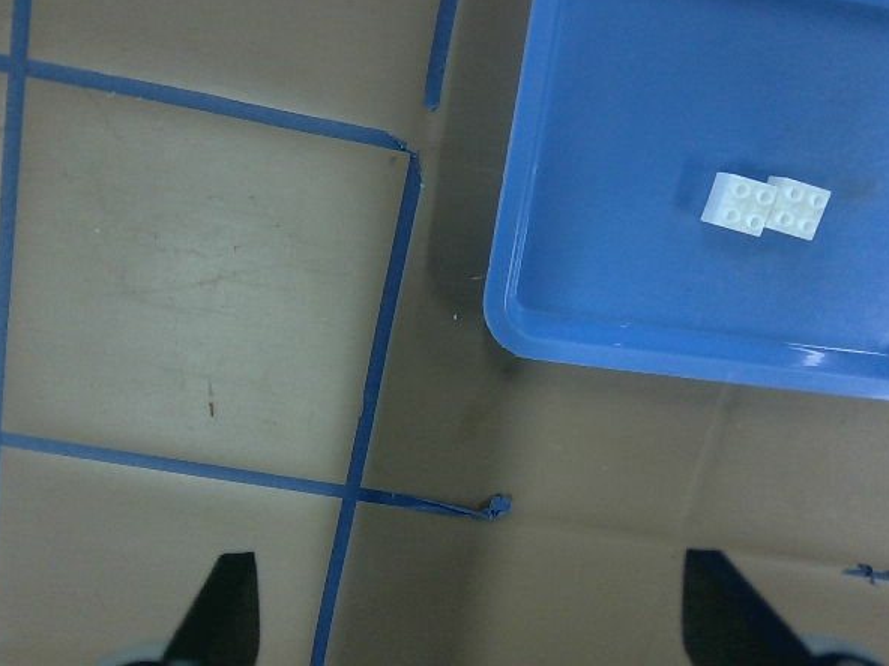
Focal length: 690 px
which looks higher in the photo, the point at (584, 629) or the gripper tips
the gripper tips
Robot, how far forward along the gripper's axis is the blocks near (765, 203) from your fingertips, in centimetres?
27.8
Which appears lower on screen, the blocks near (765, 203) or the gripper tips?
the gripper tips
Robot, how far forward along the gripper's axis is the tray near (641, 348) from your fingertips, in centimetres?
28.3
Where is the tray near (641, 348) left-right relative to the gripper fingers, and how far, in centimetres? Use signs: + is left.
-12.9
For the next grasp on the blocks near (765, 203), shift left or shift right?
right
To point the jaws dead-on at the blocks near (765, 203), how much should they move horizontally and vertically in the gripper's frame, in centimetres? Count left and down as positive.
-20.0, -9.4
